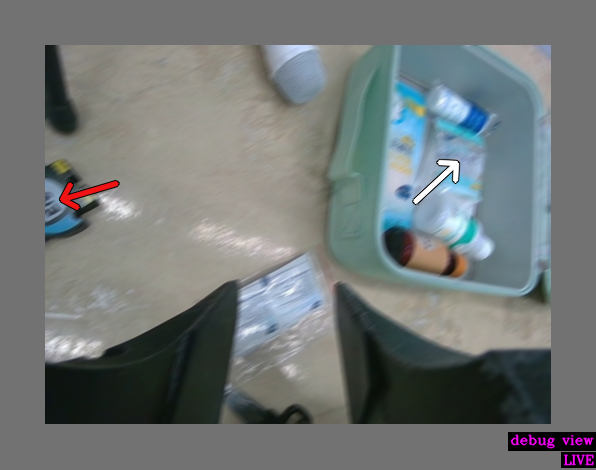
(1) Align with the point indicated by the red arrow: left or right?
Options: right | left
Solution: left
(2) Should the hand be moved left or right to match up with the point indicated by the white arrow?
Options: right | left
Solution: right
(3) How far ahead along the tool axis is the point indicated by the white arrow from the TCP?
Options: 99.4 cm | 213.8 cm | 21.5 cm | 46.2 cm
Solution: 21.5 cm
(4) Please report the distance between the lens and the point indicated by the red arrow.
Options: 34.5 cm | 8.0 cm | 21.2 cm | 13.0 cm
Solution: 21.2 cm
